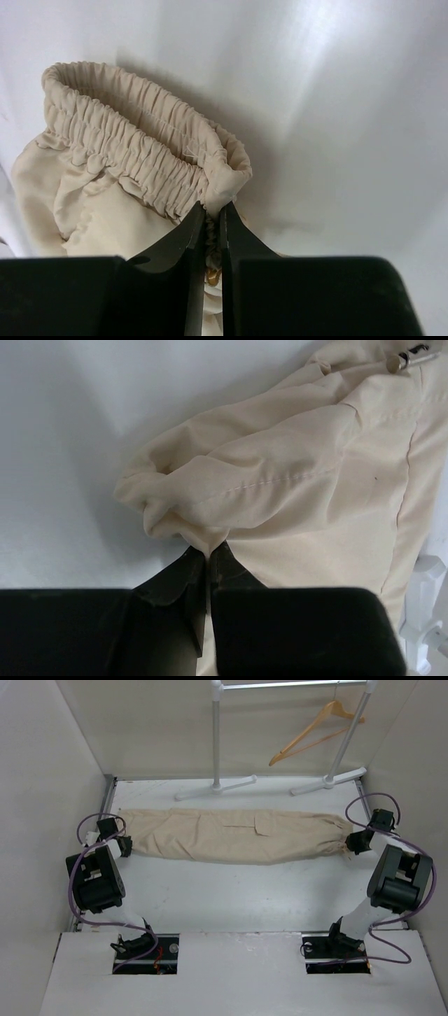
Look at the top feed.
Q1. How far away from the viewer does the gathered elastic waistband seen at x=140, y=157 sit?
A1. approx. 153 mm

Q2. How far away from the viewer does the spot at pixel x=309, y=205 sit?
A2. approx. 155 mm

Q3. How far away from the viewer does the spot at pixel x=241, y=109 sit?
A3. approx. 145 mm

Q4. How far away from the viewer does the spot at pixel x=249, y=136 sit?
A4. approx. 151 mm

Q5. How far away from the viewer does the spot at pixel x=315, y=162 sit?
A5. approx. 141 mm

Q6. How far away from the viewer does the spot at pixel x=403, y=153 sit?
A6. approx. 120 mm

